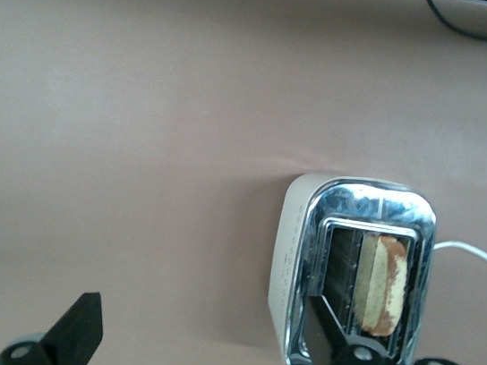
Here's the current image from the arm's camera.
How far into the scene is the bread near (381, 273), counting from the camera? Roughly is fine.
0.38 m

